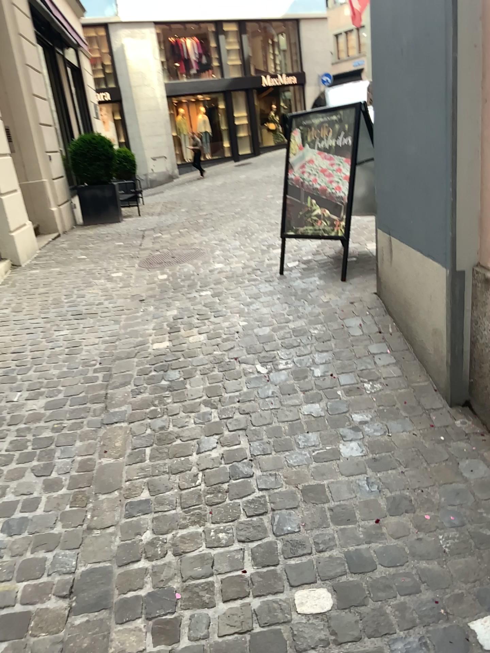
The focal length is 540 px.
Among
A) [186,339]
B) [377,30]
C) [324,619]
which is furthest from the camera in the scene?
[186,339]

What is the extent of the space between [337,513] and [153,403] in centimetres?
112

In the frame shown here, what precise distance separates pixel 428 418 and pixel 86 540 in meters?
1.40

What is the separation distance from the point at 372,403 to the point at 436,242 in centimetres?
73

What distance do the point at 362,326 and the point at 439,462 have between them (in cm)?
110

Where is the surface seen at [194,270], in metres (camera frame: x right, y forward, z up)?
(-0.41, 4.47, 0.40)

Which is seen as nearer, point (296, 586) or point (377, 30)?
point (296, 586)

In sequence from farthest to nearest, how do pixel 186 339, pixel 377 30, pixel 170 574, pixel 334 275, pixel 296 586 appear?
pixel 334 275
pixel 186 339
pixel 377 30
pixel 170 574
pixel 296 586

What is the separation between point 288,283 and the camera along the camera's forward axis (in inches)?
148

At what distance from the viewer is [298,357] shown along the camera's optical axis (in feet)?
9.21

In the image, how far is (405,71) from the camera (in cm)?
231

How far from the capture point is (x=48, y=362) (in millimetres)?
3154

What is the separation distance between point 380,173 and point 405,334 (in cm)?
86

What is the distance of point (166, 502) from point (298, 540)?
530mm

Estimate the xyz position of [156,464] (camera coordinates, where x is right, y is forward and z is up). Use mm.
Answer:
(-360, 2211, -591)

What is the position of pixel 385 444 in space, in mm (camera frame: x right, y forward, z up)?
(555, 2125, -488)

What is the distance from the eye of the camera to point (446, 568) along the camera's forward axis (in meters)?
1.59

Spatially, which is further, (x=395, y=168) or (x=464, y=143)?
(x=395, y=168)

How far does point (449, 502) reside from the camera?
5.94ft

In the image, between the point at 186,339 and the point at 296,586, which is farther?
the point at 186,339

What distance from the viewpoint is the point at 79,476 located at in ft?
7.18

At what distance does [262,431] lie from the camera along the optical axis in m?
2.31

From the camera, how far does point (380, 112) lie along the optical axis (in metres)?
2.70
